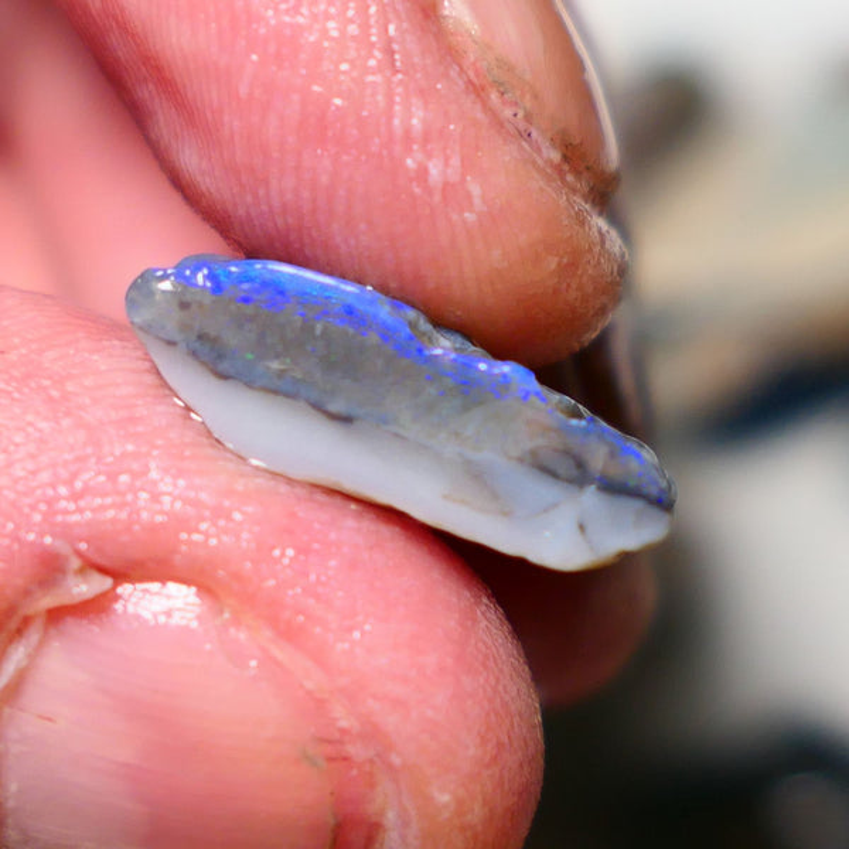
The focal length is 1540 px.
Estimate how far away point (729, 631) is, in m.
0.090
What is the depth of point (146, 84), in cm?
7.1
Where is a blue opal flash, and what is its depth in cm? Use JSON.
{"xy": [389, 398], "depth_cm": 6.0}
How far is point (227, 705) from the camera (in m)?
0.062
